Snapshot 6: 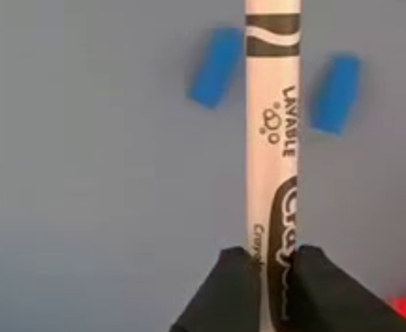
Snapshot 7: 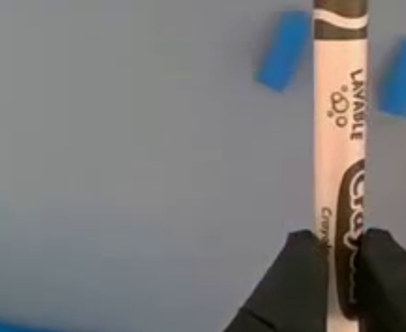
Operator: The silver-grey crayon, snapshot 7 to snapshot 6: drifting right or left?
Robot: left
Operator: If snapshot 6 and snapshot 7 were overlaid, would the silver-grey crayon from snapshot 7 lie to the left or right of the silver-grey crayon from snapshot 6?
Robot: right
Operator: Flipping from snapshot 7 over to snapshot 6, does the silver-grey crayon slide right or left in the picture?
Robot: left
